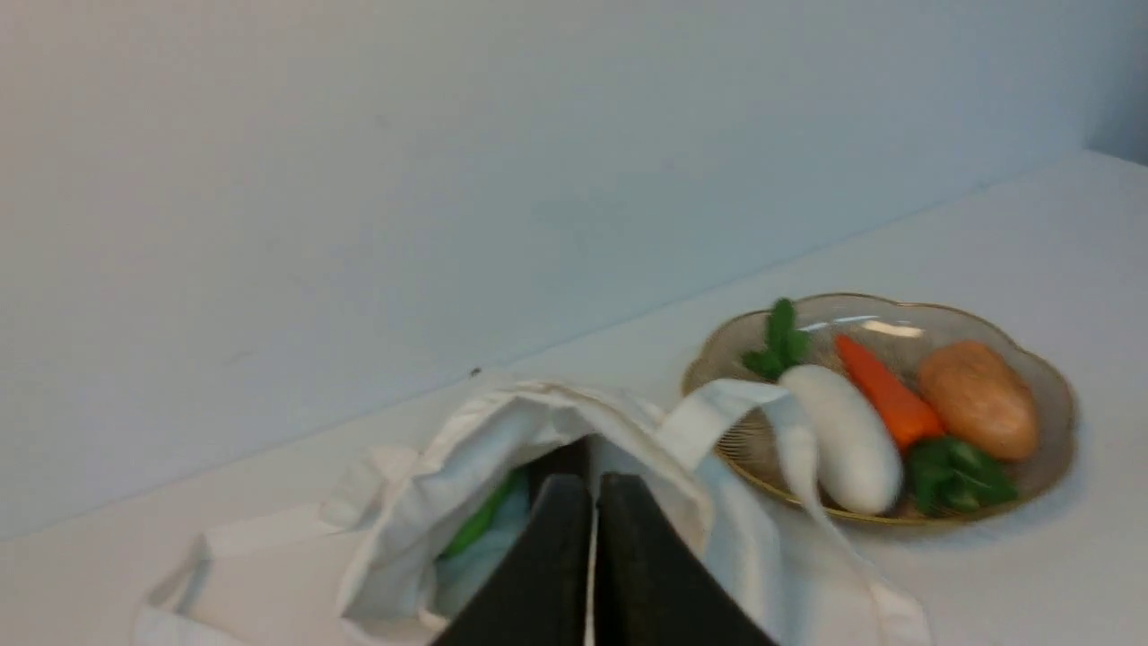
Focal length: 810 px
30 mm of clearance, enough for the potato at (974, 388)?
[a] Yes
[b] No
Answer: b
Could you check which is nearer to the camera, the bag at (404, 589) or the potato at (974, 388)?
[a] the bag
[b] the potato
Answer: a
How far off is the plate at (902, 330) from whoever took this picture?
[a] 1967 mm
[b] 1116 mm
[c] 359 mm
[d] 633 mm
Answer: d
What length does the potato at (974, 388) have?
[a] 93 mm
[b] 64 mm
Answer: a
